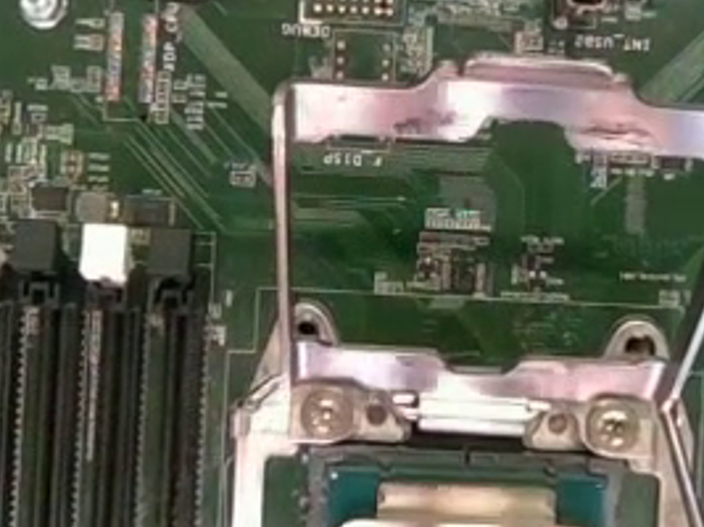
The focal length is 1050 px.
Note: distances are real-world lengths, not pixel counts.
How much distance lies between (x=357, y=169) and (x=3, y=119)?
60 millimetres

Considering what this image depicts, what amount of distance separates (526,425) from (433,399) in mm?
16

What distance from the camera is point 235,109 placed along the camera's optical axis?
6.92 inches

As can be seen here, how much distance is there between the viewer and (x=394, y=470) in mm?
172

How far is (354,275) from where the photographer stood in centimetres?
17.6

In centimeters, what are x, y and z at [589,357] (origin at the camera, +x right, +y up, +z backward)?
(4.0, -1.6, -17.4)

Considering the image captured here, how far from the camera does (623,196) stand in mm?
174

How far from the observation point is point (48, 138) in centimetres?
17.7

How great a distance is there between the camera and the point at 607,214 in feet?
0.57

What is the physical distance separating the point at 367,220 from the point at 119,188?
42 millimetres

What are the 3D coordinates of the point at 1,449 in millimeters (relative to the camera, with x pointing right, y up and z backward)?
(-57, -30, -176)

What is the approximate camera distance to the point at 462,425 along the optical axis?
0.17 m

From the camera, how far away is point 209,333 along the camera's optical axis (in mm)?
177

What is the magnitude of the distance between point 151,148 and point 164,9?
2.4 centimetres

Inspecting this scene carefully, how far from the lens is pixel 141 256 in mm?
166

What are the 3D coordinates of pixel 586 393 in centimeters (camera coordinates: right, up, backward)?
(3.8, -2.1, -16.9)

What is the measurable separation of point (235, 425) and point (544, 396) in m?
0.05
